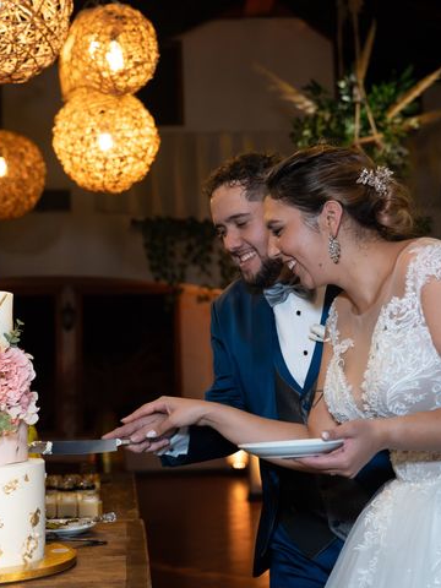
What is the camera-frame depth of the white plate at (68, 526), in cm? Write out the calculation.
Edge pixels: (45, 526), (96, 524)
Actual span parallel to the image plane ≈ 12.9 cm
Span in pixels = √((96 - 45)² + (526 - 524)²) = 51 px
Focal length ≈ 1020 px
Depth = focal length × actual span / span in pixels = 1020 × 12.9 / 51 = 258.0 cm
